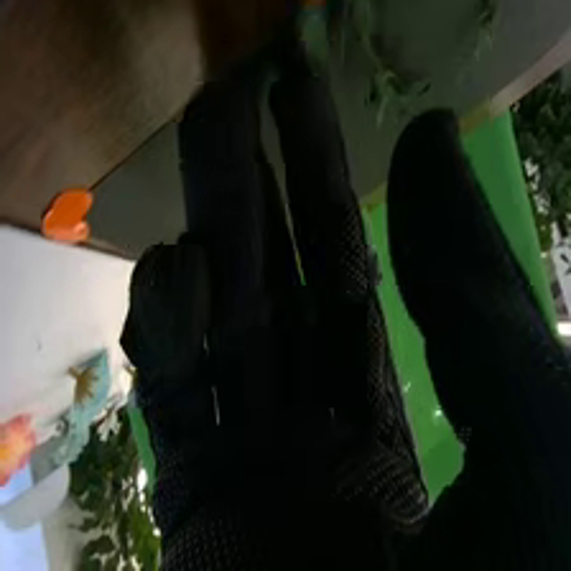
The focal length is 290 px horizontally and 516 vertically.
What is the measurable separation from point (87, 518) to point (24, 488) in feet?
1.690

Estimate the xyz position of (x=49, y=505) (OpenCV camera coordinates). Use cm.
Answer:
(-190.6, 100.1, 228.2)

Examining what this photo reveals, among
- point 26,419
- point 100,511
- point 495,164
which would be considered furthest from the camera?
point 100,511

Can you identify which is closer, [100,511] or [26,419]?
[26,419]

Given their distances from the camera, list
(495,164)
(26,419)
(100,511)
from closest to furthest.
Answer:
(26,419)
(495,164)
(100,511)

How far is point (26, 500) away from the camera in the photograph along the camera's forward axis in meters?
2.258

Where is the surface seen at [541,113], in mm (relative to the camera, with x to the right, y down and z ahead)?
(1850, -698, 2084)

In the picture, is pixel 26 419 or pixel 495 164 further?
pixel 495 164

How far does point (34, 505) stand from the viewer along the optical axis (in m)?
2.261

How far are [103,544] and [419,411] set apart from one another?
2831mm

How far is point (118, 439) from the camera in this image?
8.929 feet

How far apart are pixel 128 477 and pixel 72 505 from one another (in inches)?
18.57

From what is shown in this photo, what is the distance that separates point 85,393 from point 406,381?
1226mm

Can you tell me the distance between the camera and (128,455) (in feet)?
8.962

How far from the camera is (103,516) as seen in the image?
8.640 feet

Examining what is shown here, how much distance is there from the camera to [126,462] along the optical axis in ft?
8.916

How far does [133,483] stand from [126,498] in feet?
0.312

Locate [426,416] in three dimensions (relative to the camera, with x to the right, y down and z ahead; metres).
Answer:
(0.593, 0.321, 1.225)

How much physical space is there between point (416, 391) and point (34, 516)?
2.855 m

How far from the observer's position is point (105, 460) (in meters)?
2.675

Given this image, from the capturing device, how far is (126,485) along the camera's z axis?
269.4 centimetres

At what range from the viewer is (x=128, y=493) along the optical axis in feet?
8.831
